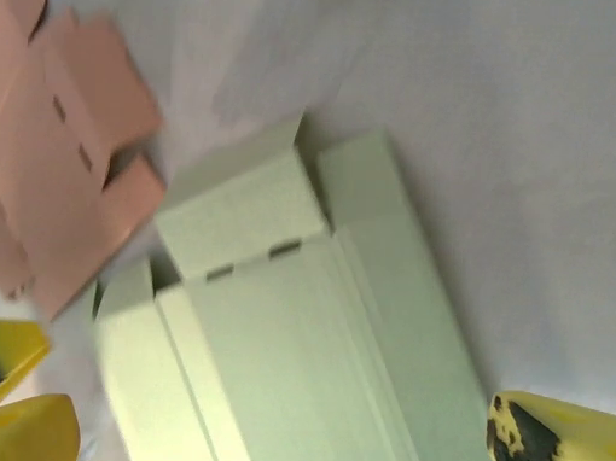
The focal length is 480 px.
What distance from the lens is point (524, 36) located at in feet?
0.641

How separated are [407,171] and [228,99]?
0.117 m

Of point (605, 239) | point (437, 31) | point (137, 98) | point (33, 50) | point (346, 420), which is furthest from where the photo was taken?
point (33, 50)

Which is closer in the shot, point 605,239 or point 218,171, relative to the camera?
point 605,239

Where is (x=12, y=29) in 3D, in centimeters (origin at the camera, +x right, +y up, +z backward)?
(-24.1, 16.5, -37.1)

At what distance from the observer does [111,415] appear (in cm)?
40.7

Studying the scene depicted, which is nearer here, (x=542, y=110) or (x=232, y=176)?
(x=542, y=110)

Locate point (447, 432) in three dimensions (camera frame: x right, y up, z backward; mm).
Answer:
(64, -93, -221)

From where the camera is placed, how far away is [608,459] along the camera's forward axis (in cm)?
6.8

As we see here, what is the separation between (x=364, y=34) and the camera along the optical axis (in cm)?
23.0

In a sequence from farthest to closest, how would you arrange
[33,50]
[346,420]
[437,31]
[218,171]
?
[33,50]
[218,171]
[346,420]
[437,31]

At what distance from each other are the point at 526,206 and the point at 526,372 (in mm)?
74

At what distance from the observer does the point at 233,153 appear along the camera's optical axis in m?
0.270

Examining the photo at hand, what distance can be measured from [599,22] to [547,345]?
5.07 inches

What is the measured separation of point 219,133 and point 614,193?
0.203m

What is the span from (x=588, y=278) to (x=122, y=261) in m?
0.305

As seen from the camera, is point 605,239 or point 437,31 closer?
point 605,239

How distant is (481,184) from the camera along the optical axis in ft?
0.698

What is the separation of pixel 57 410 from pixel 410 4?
210 mm

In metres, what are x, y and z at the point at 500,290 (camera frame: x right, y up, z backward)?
(0.085, -0.027, -0.216)

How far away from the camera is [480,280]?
0.220m

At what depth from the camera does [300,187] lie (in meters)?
0.228

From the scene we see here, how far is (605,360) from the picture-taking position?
198 mm
